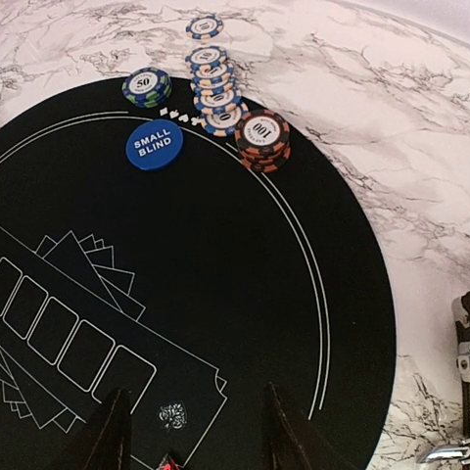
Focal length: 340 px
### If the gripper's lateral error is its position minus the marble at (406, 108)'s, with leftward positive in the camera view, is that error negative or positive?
Positive.

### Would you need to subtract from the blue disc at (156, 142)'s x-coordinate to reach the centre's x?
No.

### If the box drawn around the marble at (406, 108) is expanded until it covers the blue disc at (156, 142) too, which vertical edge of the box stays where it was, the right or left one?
Right.

